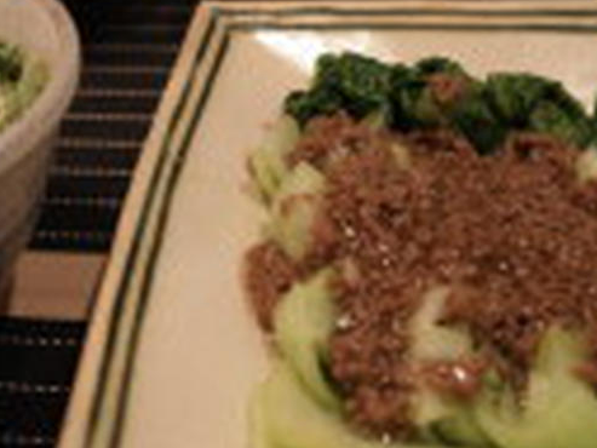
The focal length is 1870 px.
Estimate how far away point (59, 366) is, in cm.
65.5
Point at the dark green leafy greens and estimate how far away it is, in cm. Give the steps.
Pixel: (442, 99)
Opposite edges: (292, 92), (592, 116)
Apparent span = sqrt((592 - 292)**2 + (116 - 92)**2) = 301 px
True span ~ 11.2 cm
Depth = focal length * true span / apparent span = 1870 * 11.2 / 301 = 69.6 cm
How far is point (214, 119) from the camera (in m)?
0.719
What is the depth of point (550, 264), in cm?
60.8
